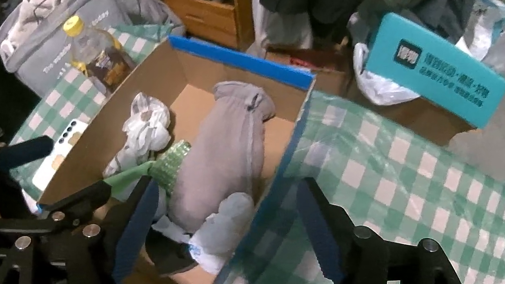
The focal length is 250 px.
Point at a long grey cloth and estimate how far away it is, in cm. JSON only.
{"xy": [222, 162], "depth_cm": 30.4}
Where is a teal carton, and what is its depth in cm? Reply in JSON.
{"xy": [406, 53], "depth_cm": 38.9}
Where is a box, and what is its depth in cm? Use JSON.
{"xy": [181, 72], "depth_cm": 41.4}
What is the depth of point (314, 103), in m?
0.370
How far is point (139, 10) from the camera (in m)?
0.842
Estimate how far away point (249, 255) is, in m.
0.271
